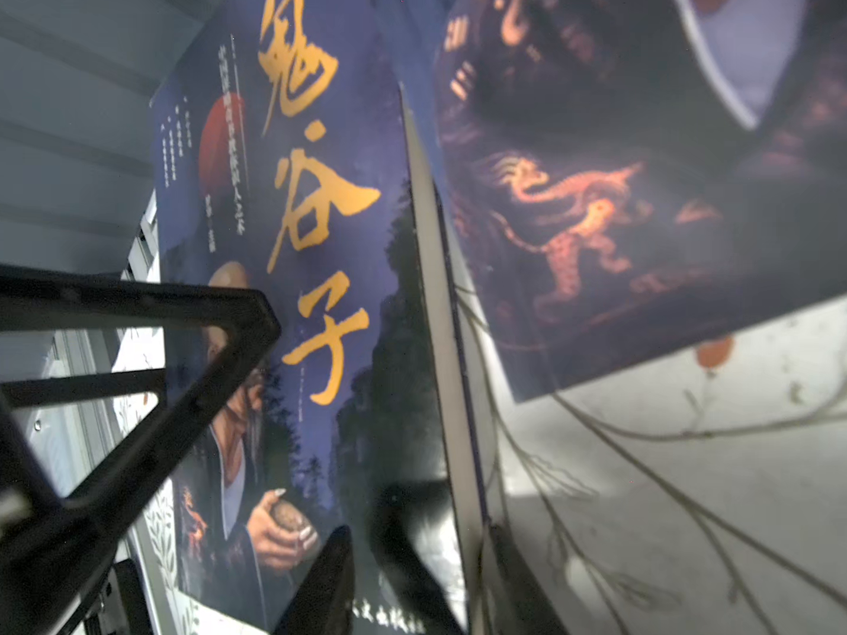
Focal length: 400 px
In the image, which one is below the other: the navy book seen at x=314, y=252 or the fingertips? the fingertips
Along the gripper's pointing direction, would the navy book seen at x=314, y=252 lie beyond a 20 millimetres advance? yes
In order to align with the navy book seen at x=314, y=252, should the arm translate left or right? left
